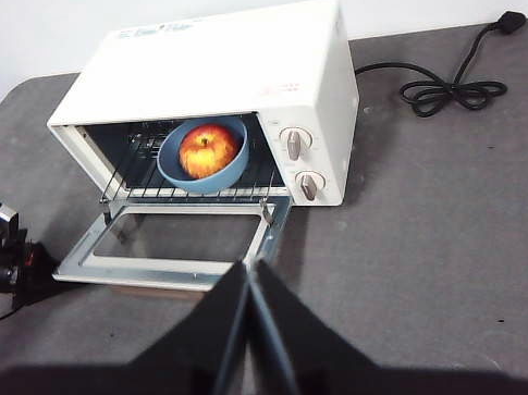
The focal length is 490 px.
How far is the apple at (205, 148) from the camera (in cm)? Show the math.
Actual size ~ 7.7 cm
Opposite edges: (180, 162), (233, 135)
Size in the image = sqrt((233 - 180)**2 + (162 - 135)**2) = 59 px
Depth = focal length * actual size / size in the image = 490 * 7.7 / 59 = 63.9 cm
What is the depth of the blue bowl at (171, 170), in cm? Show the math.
Actual size ~ 11.7 cm
Opposite edges: (158, 155), (248, 155)
Size in the image = 248 - 158 = 90 px
Depth = focal length * actual size / size in the image = 490 * 11.7 / 90 = 63.7 cm
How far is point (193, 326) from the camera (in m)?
0.091
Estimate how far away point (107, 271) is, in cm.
62.7
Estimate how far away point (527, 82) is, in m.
0.723
